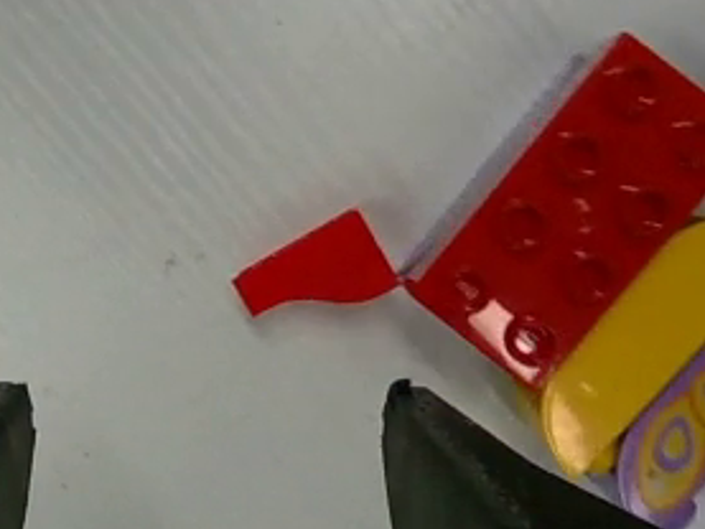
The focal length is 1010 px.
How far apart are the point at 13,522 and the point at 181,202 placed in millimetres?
107

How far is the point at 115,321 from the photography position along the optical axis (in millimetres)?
232

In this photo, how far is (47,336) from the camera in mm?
232

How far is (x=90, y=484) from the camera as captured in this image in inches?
9.27

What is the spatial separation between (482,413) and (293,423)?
0.142ft

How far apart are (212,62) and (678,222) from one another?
0.104 metres

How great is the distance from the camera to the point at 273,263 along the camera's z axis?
219 millimetres

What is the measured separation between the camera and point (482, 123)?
0.230 meters

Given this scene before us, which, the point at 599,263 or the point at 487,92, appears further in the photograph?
the point at 487,92

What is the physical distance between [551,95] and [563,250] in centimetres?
4.8

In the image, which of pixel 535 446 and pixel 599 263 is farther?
pixel 535 446

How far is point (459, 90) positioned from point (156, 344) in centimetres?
9.0

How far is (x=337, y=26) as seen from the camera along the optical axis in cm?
22.7

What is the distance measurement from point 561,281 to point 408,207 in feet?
0.152

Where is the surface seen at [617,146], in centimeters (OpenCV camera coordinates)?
(4.8, -2.2, 19.5)

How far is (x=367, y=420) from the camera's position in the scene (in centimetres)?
23.6

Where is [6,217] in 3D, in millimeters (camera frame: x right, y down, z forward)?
(-82, -11, 229)

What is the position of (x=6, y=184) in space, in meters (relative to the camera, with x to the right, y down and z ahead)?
(-0.081, -0.019, 0.228)

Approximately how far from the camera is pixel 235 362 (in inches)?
9.20

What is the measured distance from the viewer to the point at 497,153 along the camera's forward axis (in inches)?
9.09

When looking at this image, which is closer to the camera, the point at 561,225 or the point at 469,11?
the point at 561,225
